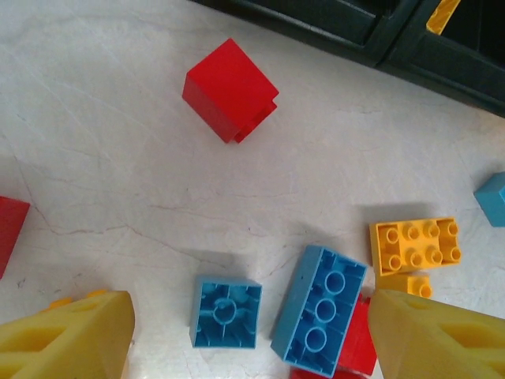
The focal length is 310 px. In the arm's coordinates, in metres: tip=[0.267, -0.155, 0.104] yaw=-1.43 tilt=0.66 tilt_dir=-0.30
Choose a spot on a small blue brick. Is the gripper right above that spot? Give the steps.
Small blue brick: at (490, 197)
Spot straight below the gripper: (205, 276)
Error right in the picture ≈ 0.212 m
Error up in the picture ≈ 0.047 m
Picture right, in the arm's axes = (cos(yaw), sin(yaw)) = (cos(-1.43), sin(-1.43)) = (0.140, -0.990)
Picture up, in the arm's axes = (-sin(yaw), cos(yaw)) = (0.990, 0.140)
Move = error right × picture right + error up × picture up = 0.212 × (0.140, -0.990) + 0.047 × (0.990, 0.140) = (0.076, -0.203) m
Goal = tip + move = (0.267, -0.155) + (0.076, -0.203) = (0.343, -0.358) m
Length of the move = √(0.076² + (-0.203)²) = 0.217 m
Lined up (within 0.02 m)? 0.217 ≥ 0.02, so no
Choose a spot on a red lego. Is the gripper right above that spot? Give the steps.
Red lego: at (226, 90)
Spot straight below the gripper: (205, 276)
Error right in the picture ≈ 0.006 m
Error up in the picture ≈ 0.094 m
Picture right, in the arm's axes = (cos(yaw), sin(yaw)) = (cos(-1.43), sin(-1.43)) = (0.140, -0.990)
Picture up, in the arm's axes = (-sin(yaw), cos(yaw)) = (0.990, 0.140)
Move = error right × picture right + error up × picture up = 0.006 × (0.140, -0.990) + 0.094 × (0.990, 0.140) = (0.094, 0.007) m
Goal = tip + move = (0.267, -0.155) + (0.094, 0.007) = (0.361, -0.148) m
Length of the move = √(0.094² + 0.007²) = 0.094 m
Lined up (within 0.02 m)? 0.094 ≥ 0.02, so no
